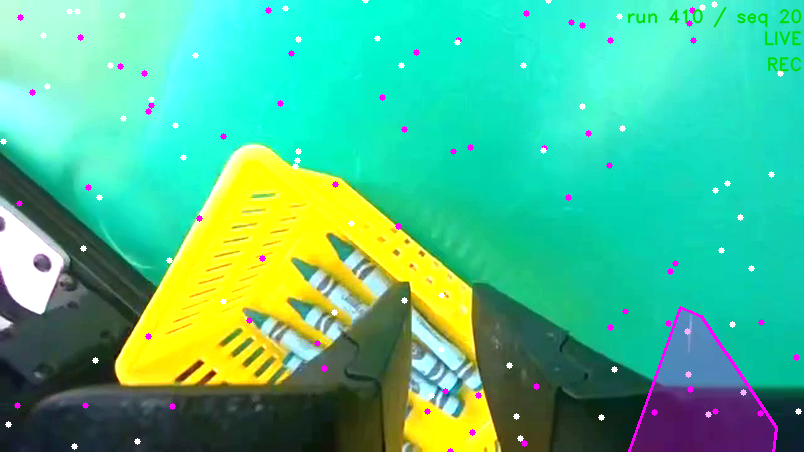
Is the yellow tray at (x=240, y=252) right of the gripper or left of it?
Left
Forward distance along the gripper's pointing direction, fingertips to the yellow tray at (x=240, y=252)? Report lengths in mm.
46 mm
